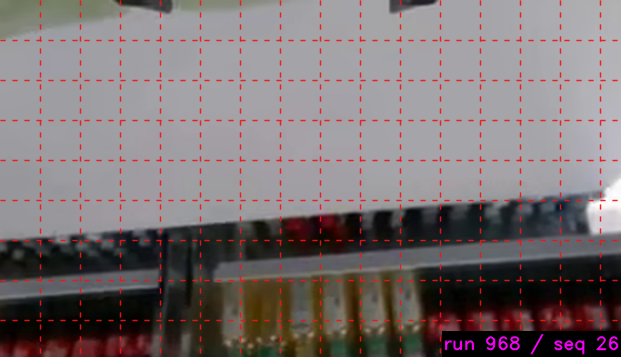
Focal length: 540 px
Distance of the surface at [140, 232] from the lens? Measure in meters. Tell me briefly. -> The distance between the lens and the surface at [140, 232] is 1.331 m.
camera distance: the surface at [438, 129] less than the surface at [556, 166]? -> yes
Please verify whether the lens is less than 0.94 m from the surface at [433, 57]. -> yes
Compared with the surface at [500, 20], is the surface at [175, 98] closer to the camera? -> no
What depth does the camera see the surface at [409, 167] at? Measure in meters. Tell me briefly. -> The distance from the camera to the surface at [409, 167] is 0.540 m.
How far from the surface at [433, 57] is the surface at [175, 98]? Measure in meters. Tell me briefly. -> The real-world distance between the surface at [175, 98] and the surface at [433, 57] is approximately 0.200 m.
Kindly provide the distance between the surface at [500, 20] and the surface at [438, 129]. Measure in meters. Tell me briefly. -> From the surface at [500, 20] to the surface at [438, 129] it is 0.143 m.
